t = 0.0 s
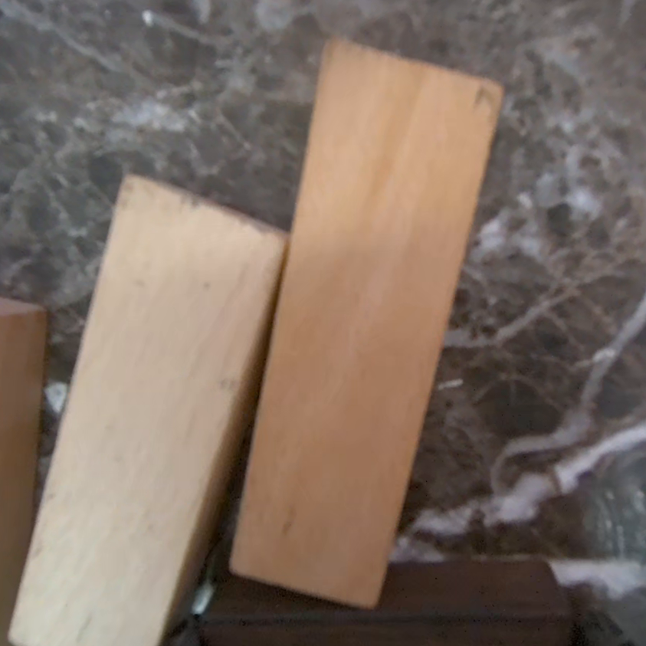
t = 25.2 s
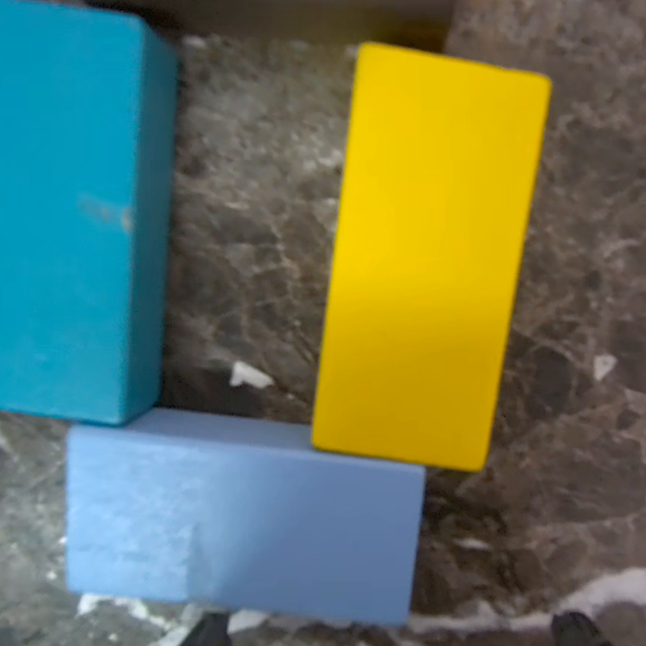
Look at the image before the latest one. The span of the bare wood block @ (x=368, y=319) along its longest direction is 7.4 cm.
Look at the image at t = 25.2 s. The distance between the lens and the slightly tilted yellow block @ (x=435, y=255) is 8.2 cm.
